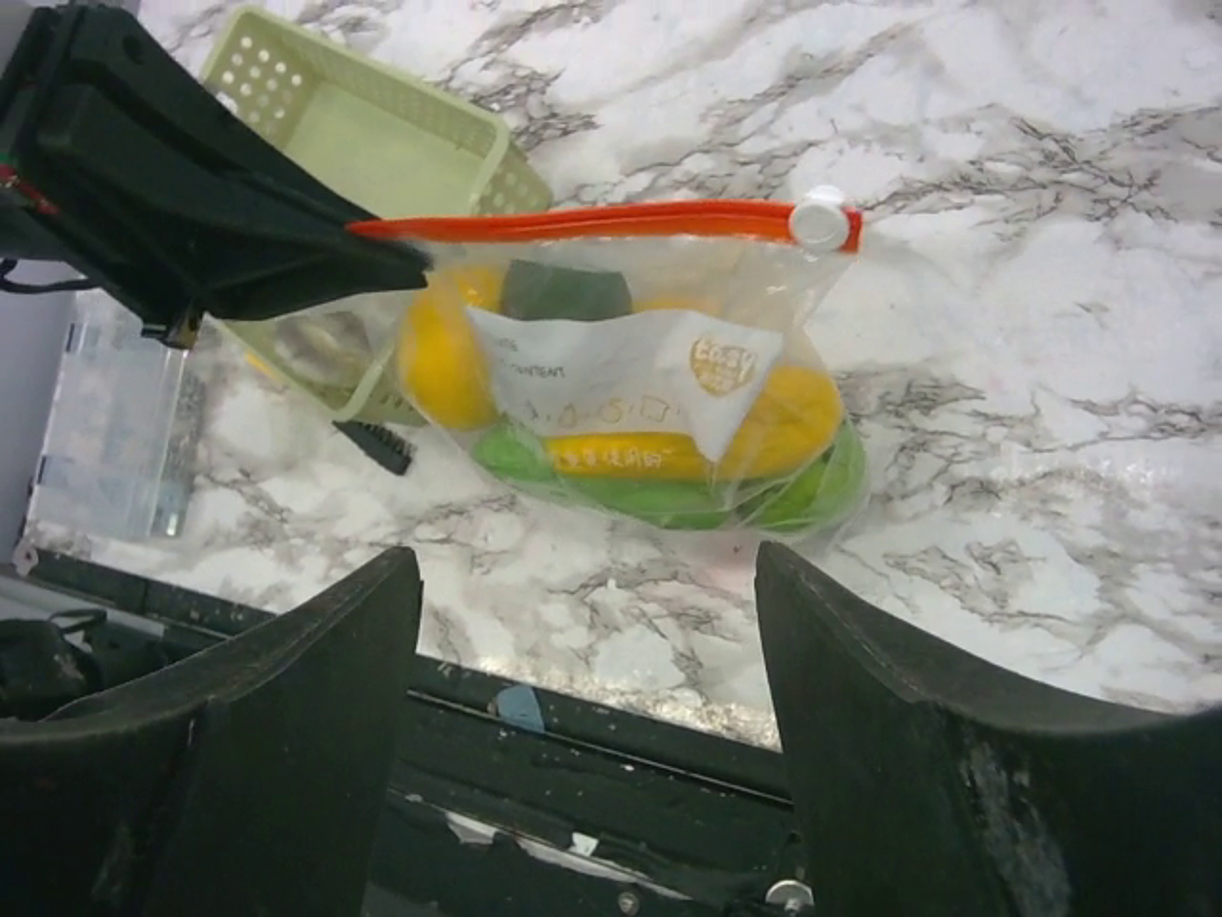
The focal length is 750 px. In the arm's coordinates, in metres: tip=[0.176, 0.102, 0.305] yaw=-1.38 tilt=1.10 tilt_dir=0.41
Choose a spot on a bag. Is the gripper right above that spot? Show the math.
Bag: pixel (617, 358)
Going straight down, the gripper lands at: (816, 583)
Offset right in the picture ≈ -0.033 m
Offset up in the picture ≈ 0.076 m
Picture right, in the arm's axes = (cos(yaw), sin(yaw)) = (cos(-1.38), sin(-1.38)) = (0.190, -0.982)
Picture up, in the arm's axes = (-sin(yaw), cos(yaw)) = (0.982, 0.190)
Move = offset right × picture right + offset up × picture up = -0.033 × (0.190, -0.982) + 0.076 × (0.982, 0.190) = (0.068, 0.047) m
Target = tip + move = (0.176, 0.102) + (0.068, 0.047) = (0.244, 0.149) m
Distance to move = √(0.068² + 0.047²) = 0.083 m
Lined up (within 0.02 m)? 0.083 ≥ 0.02, so no
